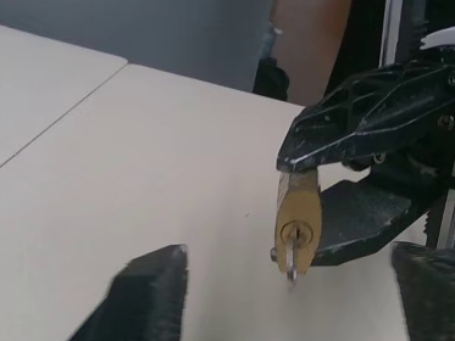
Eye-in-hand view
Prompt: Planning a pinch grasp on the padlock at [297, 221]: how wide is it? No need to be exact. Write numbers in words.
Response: one centimetre

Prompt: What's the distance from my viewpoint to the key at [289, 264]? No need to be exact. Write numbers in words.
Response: twelve centimetres

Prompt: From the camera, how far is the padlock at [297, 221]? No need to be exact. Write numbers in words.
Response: eleven centimetres

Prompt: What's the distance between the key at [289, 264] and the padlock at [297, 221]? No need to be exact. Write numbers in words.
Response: one centimetre

